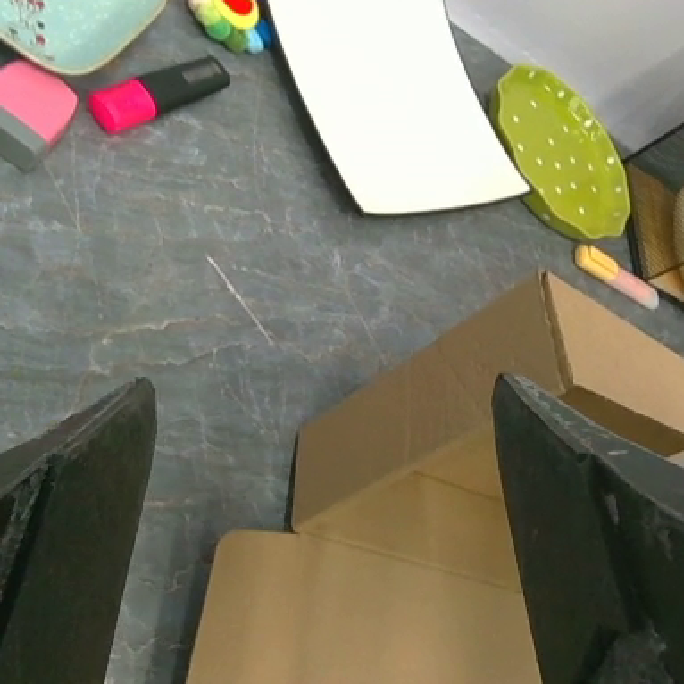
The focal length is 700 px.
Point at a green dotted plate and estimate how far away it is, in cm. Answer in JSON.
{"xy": [565, 154], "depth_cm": 70.7}
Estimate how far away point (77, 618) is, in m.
0.105
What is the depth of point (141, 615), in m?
0.326
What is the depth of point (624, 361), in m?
0.289
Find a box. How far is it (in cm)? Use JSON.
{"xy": [375, 618], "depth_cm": 36.6}
